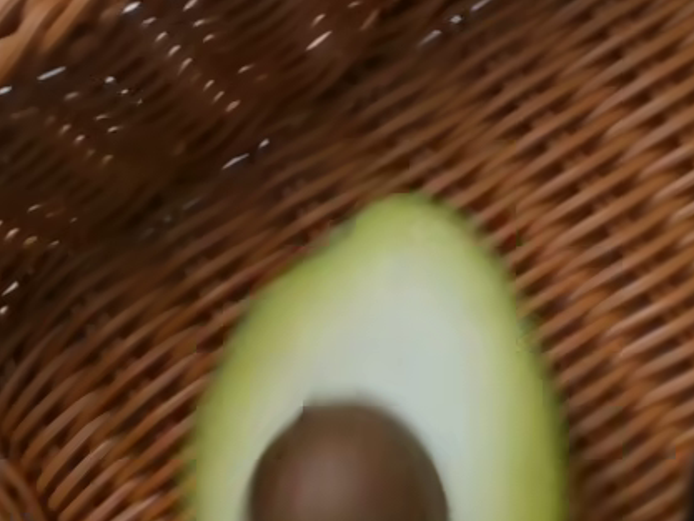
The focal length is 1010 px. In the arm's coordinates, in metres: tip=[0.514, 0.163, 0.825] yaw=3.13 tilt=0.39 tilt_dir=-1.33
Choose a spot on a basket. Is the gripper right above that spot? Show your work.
Basket: pixel (556, 27)
Spot straight below the gripper: (341, 389)
Offset right in the image ≈ 0.043 m
Offset up in the image ≈ 0.069 m
Image right, in the arm's axes = (cos(yaw), sin(yaw)) = (cos(3.13), sin(3.13)) = (-1.000, 0.012)
Image up, in the arm's axes = (-sin(yaw), cos(yaw)) = (-0.012, -1.000)
Move = offset right * image right + offset up * image up = 0.043 * (-1.000, 0.012) + 0.069 * (-0.012, -1.000) = (-0.044, -0.068) m
New position = tip + move = (0.514, 0.163) + (-0.044, -0.068) = (0.470, 0.095) m
Distance to move = sqrt((-0.044)^2 + (-0.068)^2) = 0.081 m
Lined up (within 0.02 m)? 0.081 >= 0.02, so no
